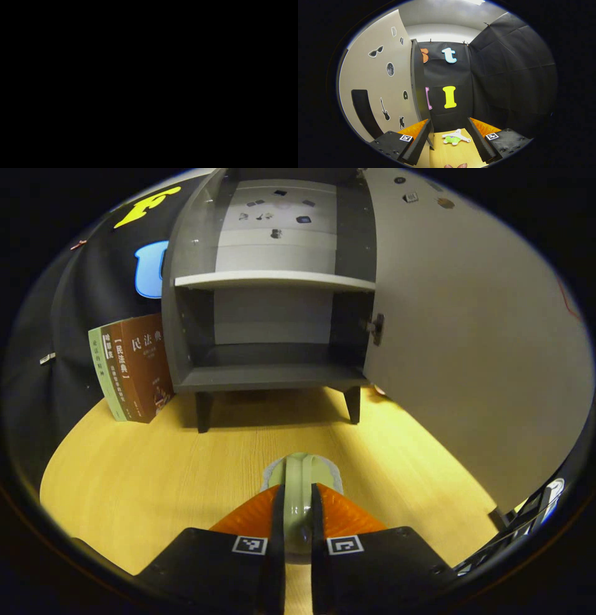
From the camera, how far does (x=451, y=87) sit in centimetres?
92.2

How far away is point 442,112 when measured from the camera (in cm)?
86.6

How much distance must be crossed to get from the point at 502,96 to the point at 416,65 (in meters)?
0.71

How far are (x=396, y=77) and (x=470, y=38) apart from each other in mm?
1426

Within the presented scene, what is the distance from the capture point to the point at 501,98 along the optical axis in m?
0.53

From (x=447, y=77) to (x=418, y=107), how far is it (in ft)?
2.12

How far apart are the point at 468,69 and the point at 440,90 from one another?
0.51m

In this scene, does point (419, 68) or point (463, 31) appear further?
point (463, 31)

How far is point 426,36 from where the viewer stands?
2.933 feet

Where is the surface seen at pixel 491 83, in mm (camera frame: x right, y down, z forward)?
(441, -22, 653)

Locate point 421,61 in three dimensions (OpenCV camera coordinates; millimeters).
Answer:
(-212, -228, 561)

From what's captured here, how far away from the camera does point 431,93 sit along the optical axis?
0.85 m

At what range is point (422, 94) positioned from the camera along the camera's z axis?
1.560 ft

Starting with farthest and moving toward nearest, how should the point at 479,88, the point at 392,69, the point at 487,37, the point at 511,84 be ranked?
1. the point at 479,88
2. the point at 487,37
3. the point at 511,84
4. the point at 392,69

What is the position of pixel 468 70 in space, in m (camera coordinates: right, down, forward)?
(0.301, -0.253, 1.012)

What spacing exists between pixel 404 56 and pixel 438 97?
0.68m

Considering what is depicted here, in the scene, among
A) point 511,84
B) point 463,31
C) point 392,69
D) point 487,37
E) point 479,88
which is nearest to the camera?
point 392,69

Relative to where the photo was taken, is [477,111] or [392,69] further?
[477,111]

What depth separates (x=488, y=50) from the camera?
0.60 m

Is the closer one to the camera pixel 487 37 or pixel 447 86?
pixel 487 37

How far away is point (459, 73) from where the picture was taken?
970 millimetres

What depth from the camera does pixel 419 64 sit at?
0.48 m

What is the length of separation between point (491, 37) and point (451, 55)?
59.9cm
